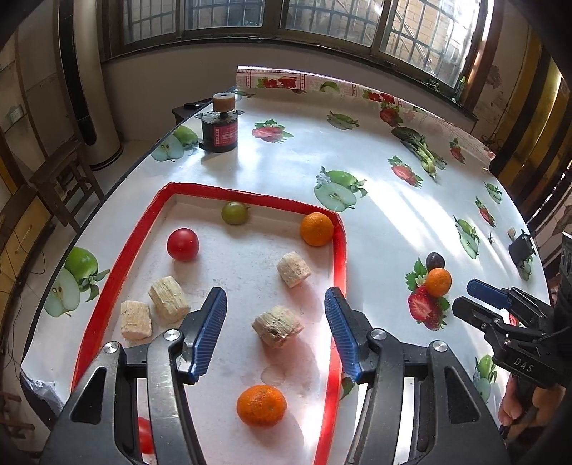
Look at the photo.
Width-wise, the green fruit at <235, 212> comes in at 0.029 meters.
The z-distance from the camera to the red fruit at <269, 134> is 0.373 meters.
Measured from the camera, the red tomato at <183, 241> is 0.193 meters away.
